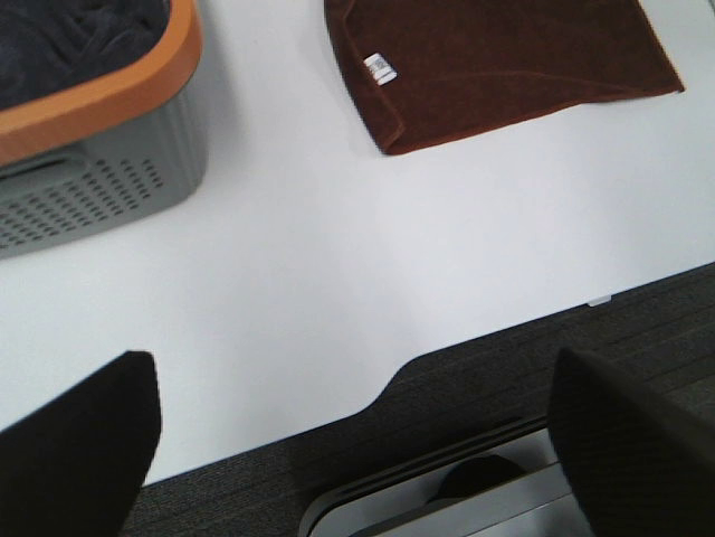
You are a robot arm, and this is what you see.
Query: So how far away from us is point 390,347 in this picture? Roughly is fine. Reply in plain English.
Result: About 0.41 m.
Query: Estimate depth: point 561,273. Roughly is fine. Reply in plain English.
Result: About 0.45 m from the camera.
Query: Point 311,408: less than 0.2 m from camera? Yes or no?
Result: no
Query: Compared with point 416,405, is point 140,339 farther from the camera? Yes or no?
Result: no
Query: Which of point 231,324 and point 360,488 is at the front, depth-wise? Reply in plain English.
Result: Point 231,324 is closer to the camera.
